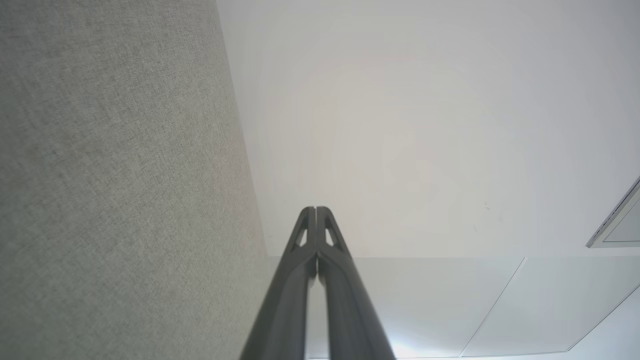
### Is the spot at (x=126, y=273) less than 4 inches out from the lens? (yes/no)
No.

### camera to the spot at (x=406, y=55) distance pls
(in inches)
~18.9 inches.

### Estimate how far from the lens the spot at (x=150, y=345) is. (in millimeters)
~186 millimeters.

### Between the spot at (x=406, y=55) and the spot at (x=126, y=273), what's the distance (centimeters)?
~53.3 centimeters.

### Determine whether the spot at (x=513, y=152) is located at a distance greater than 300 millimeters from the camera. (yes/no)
Yes.

